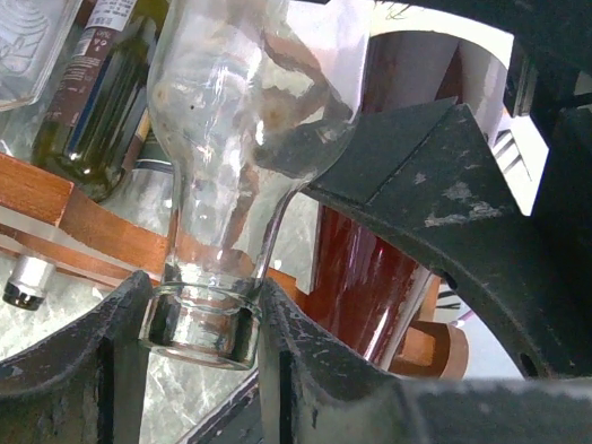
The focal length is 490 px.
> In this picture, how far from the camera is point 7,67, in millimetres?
130 millimetres.
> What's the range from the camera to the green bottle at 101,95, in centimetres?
33.7 centimetres.
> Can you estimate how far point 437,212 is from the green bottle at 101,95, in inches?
10.9 inches.
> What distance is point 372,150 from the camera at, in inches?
6.4 inches.
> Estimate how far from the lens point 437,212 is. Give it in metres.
0.150 metres.
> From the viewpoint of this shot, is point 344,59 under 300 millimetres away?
Yes.
